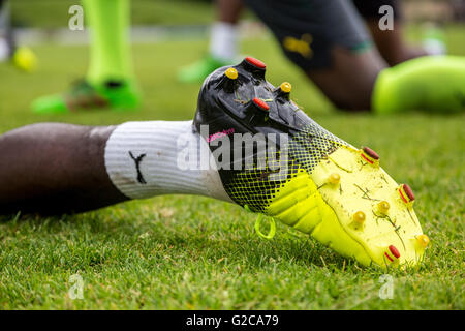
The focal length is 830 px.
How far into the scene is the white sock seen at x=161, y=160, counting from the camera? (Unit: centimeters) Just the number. 96.5
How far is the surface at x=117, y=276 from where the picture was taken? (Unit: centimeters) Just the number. 85.5
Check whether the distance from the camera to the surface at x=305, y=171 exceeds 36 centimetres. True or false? true
